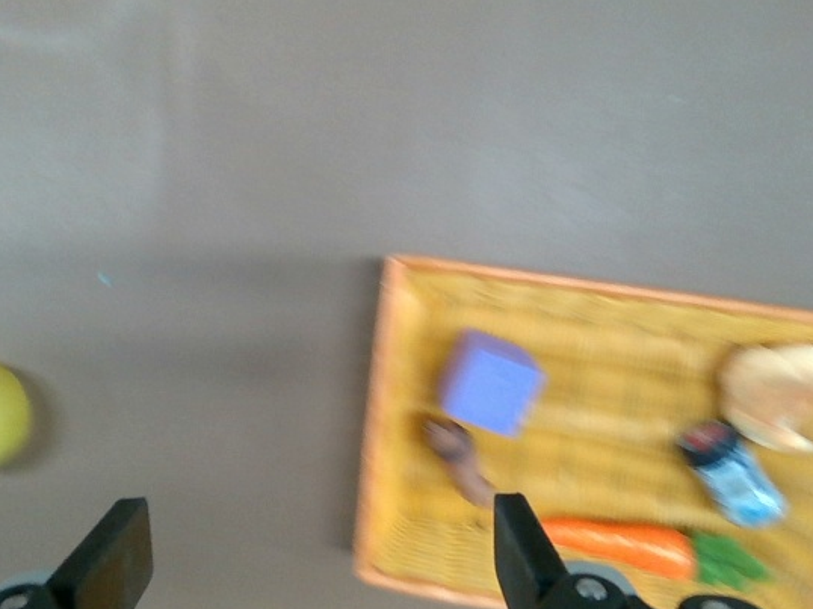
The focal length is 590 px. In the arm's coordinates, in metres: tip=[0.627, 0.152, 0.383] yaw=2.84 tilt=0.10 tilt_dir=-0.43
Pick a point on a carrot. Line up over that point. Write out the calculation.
Carrot: at (617, 543)
Where the gripper would land: (383, 327)
Offset right in the image ≈ 0.200 m
Offset up in the image ≈ -0.199 m
Image right, in the arm's axes = (cos(yaw), sin(yaw)) = (cos(2.84), sin(2.84)) = (-0.955, 0.297)
Image up, in the arm's axes = (-sin(yaw), cos(yaw)) = (-0.297, -0.955)
Move = offset right * image right + offset up * image up = 0.200 * (-0.955, 0.297) + (-0.199) * (-0.297, -0.955) = (-0.132, 0.249) m
Target = tip + move = (0.627, 0.152) + (-0.132, 0.249) = (0.495, 0.401) m
Length of the move = sqrt((-0.132)^2 + 0.249^2) = 0.282 m
Lined up before the move (within 0.02 m)? 0.282 >= 0.02, so no
